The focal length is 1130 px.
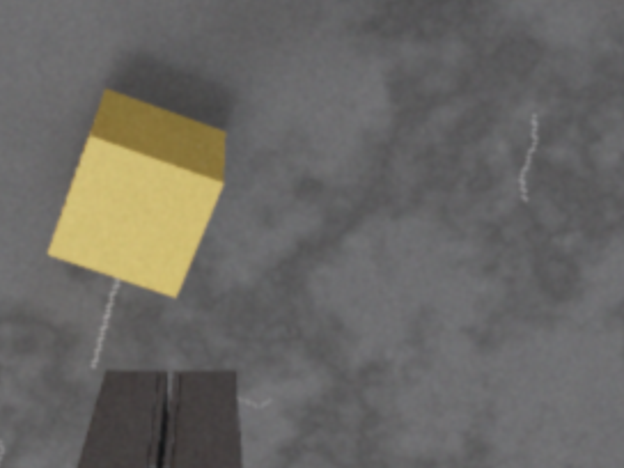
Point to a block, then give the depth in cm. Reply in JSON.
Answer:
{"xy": [141, 193], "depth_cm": 18.2}

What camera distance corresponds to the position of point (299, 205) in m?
0.210

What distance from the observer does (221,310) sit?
21.9cm

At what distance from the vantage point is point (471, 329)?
0.735ft

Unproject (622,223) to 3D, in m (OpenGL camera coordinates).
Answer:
(0.058, 0.002, -0.216)

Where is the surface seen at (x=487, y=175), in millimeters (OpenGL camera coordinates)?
(32, 11, -210)

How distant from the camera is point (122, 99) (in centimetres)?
19.6

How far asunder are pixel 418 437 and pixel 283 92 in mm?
80

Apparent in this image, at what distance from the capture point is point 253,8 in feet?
0.633

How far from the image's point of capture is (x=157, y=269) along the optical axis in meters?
0.189

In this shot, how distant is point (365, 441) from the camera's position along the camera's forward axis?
23.5 cm

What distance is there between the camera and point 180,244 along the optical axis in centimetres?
18.7
